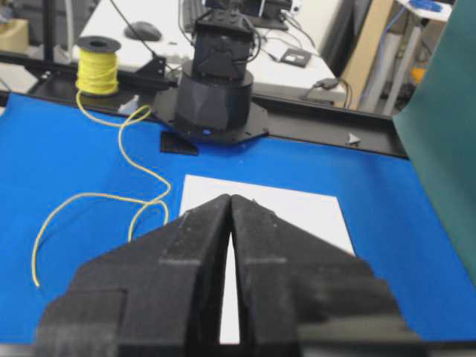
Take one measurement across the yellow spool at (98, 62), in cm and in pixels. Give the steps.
Actual size ~ 9.7 cm
Opposite edges: (97, 96), (99, 36)
Size in the image = sqrt((99 - 97)**2 + (96 - 36)**2) = 60 px
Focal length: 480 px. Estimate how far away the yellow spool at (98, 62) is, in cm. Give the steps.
Distance = focal length * actual size / size in the image = 480 * 9.7 / 60 = 77.6 cm
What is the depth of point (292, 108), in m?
0.897
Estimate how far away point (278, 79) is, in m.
1.096
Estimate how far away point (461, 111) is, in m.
0.588
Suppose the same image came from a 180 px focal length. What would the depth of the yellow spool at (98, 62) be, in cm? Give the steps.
Distance = focal length * actual size / size in the image = 180 * 9.7 / 60 = 29.1 cm
